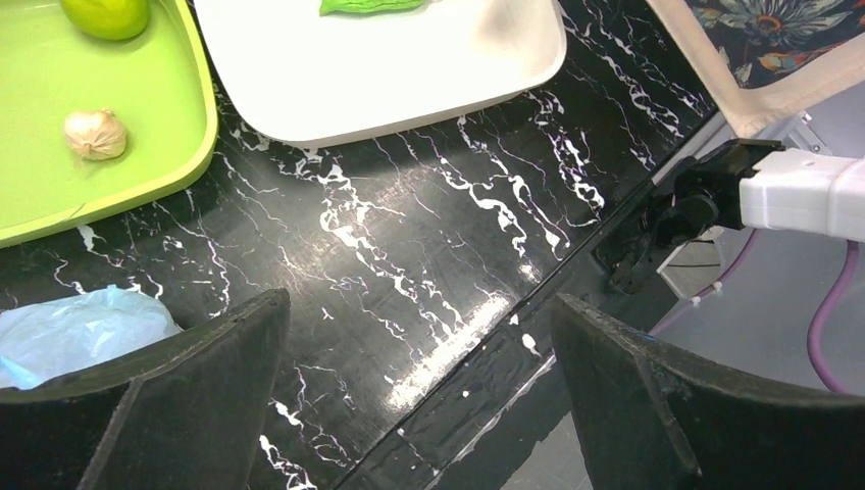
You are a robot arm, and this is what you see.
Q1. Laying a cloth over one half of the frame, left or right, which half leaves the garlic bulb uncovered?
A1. right

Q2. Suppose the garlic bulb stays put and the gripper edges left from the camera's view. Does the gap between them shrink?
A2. yes

